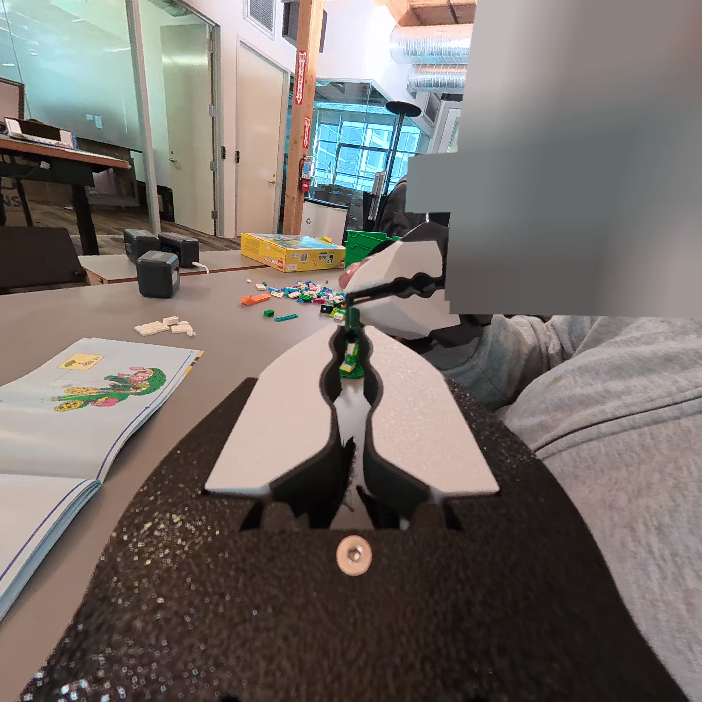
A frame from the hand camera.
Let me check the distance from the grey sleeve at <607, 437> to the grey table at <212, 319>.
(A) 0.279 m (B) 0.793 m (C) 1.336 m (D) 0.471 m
D
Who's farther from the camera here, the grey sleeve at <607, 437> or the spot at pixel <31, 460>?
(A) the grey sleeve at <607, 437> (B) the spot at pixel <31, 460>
B
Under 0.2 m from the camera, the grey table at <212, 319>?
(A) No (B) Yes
A
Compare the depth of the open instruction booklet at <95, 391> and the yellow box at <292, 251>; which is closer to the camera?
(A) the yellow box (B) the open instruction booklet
B
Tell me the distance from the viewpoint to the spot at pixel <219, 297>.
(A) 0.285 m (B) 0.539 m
B
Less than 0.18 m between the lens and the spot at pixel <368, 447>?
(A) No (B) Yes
B
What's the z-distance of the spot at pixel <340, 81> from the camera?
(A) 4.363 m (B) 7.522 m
A
